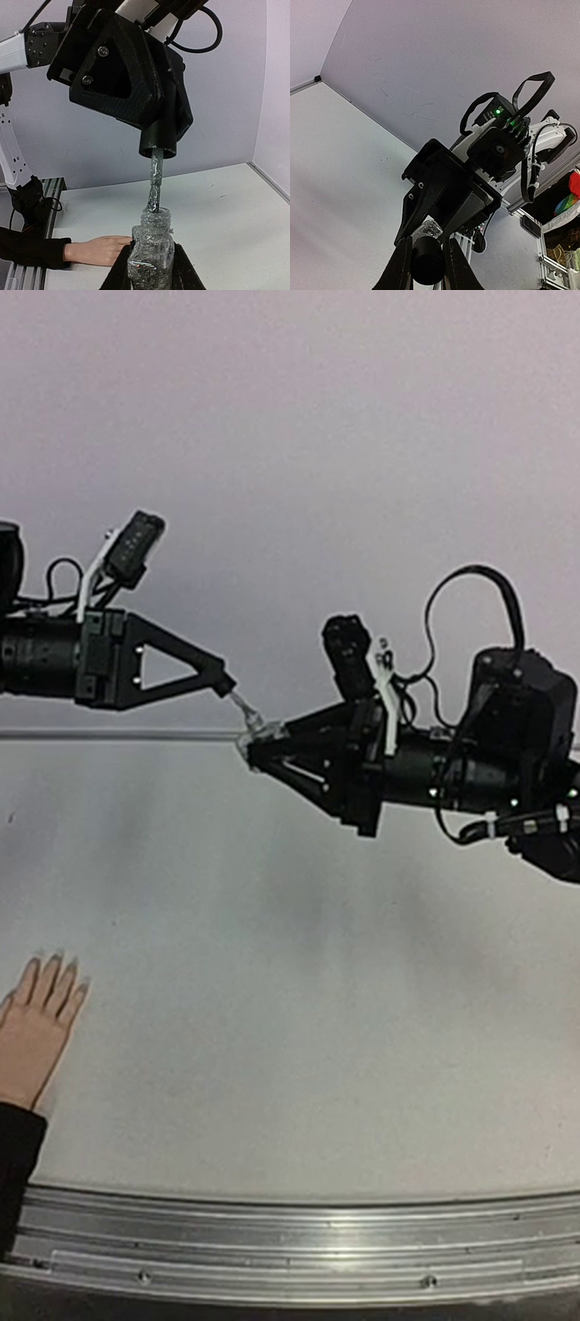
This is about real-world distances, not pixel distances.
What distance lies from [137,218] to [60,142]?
1.101ft

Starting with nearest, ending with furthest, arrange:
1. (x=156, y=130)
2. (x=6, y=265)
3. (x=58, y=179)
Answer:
(x=156, y=130) < (x=6, y=265) < (x=58, y=179)

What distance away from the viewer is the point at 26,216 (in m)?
0.47

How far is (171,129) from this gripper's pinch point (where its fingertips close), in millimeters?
58

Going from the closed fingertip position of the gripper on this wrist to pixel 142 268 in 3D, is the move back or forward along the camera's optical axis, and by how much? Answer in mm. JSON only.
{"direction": "back", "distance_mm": 24}

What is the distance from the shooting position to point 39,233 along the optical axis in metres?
0.47

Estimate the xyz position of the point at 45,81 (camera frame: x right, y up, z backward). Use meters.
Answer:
(-0.291, 0.185, -0.544)

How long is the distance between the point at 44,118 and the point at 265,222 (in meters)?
0.71

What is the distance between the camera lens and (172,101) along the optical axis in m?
0.09

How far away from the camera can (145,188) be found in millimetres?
668

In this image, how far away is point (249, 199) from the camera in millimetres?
579

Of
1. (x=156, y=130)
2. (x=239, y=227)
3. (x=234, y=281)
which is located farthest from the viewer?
(x=239, y=227)

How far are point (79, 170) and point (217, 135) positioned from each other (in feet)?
1.63

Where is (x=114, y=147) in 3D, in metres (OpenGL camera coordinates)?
(-0.097, -0.009, -0.672)

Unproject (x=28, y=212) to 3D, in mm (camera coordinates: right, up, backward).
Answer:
(-305, -173, -464)

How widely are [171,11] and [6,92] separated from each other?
0.40 meters

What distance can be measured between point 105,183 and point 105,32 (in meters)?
0.65

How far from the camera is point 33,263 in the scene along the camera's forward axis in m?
0.38

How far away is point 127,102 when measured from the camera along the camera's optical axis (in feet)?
0.32

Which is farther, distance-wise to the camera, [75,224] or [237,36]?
[237,36]

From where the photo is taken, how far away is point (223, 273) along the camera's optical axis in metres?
0.37

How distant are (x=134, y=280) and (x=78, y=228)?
51.7 centimetres

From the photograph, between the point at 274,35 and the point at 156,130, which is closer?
the point at 156,130

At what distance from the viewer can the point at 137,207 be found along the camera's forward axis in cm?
58.8

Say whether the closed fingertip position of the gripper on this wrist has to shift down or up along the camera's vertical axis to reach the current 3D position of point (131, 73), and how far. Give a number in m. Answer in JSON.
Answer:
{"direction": "up", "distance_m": 0.086}

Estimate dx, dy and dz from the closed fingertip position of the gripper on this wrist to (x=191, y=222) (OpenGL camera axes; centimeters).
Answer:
(11.8, -15.5, -42.9)
